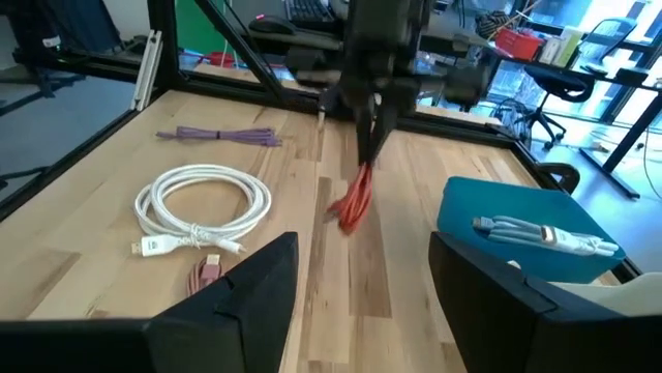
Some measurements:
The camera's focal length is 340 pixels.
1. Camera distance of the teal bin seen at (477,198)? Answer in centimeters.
45.4 centimeters
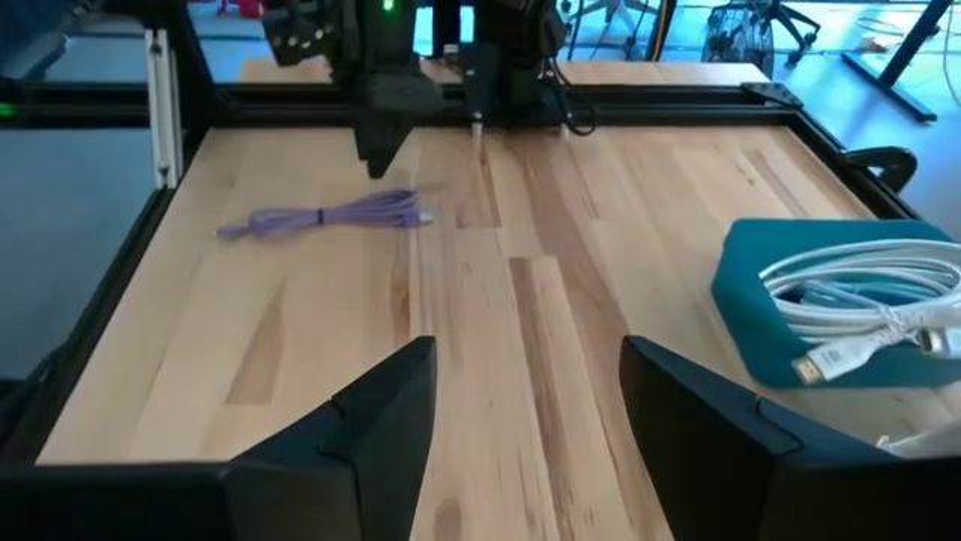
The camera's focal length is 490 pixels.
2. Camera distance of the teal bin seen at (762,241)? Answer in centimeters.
37.7 centimeters
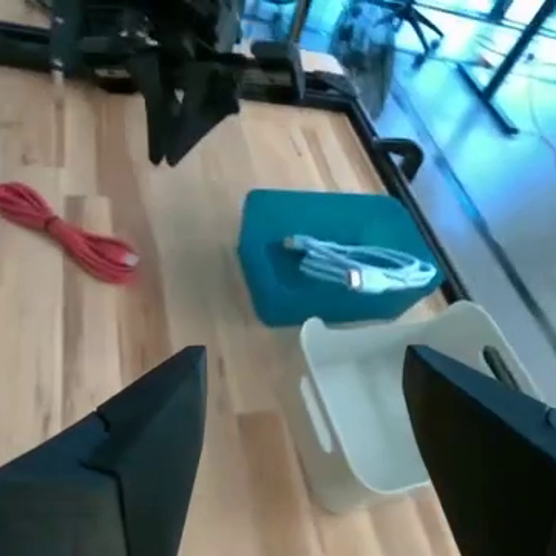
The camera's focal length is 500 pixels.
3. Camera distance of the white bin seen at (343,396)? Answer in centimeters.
44.2 centimeters
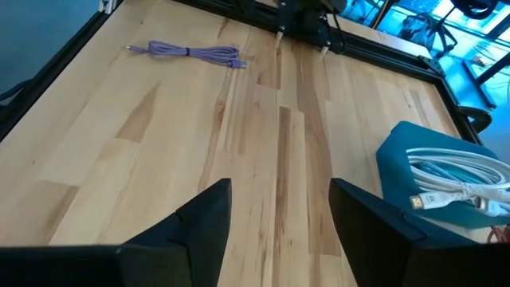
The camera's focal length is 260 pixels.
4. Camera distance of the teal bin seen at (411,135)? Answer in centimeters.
38.5 centimeters
